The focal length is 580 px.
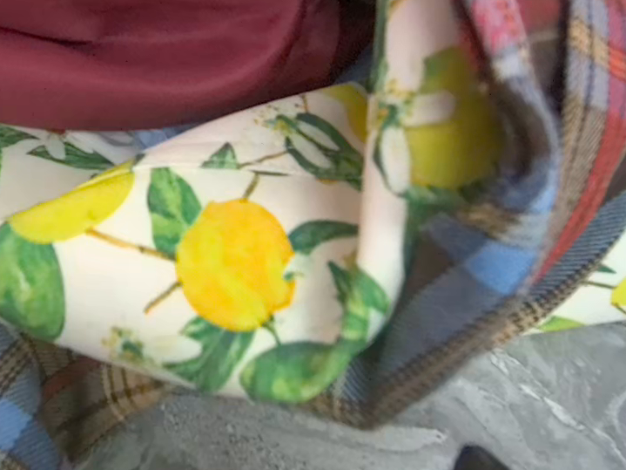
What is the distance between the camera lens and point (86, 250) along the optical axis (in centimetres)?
10.0

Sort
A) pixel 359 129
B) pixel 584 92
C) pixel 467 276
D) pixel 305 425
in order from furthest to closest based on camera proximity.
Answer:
1. pixel 305 425
2. pixel 359 129
3. pixel 584 92
4. pixel 467 276

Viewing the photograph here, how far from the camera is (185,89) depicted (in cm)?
12.4

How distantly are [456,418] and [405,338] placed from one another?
0.083 m

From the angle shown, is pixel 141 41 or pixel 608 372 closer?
pixel 141 41

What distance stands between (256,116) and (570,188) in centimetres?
6.1

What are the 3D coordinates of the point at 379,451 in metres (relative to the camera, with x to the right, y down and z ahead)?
(0.014, 0.051, 0.171)

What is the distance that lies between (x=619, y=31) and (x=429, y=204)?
6.6 centimetres

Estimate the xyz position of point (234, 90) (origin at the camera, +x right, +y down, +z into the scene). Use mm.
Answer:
(-17, -30, 126)

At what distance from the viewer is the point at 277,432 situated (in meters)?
0.167

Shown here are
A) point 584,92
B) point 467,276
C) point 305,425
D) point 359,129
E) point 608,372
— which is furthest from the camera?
point 608,372

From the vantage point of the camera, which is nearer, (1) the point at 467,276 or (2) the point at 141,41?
(1) the point at 467,276

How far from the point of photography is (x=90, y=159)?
0.146 meters

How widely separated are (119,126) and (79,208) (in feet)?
0.118

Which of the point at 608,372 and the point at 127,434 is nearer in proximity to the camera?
the point at 127,434

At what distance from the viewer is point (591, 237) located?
15.2 centimetres

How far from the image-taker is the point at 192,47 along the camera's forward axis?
12.4 centimetres

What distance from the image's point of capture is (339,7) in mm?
138

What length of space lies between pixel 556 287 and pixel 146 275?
10.2 cm

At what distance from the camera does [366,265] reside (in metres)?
0.100

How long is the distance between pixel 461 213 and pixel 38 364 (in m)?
0.094

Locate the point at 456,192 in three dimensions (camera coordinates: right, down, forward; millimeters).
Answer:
(20, -6, 94)

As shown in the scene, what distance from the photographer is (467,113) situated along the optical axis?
0.100m
